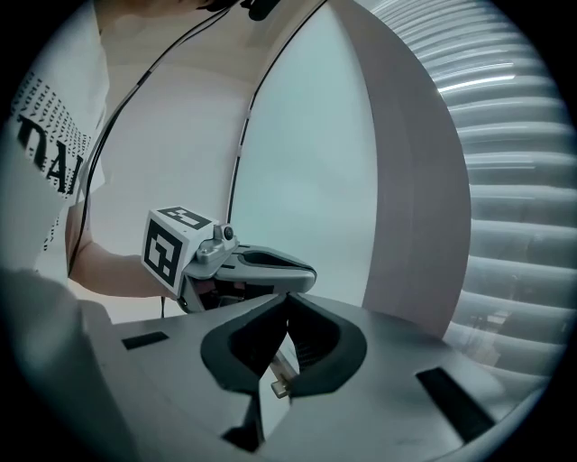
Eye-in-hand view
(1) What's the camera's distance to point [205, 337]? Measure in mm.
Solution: 47 mm.
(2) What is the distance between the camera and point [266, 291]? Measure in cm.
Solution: 12 cm.
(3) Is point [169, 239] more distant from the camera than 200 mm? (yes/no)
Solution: No.
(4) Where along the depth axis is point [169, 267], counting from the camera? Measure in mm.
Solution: 99 mm.
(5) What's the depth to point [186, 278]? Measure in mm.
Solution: 99 mm.
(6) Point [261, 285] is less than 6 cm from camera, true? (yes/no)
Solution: No.
